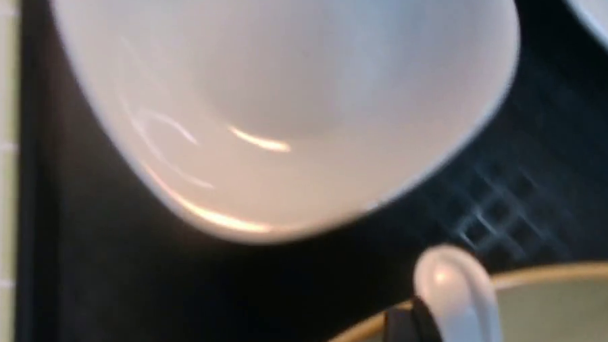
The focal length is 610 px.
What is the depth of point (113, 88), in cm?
20.1
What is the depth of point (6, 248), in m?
0.221
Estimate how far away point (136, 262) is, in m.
0.216
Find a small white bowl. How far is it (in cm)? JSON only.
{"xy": [293, 64], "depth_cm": 21.5}
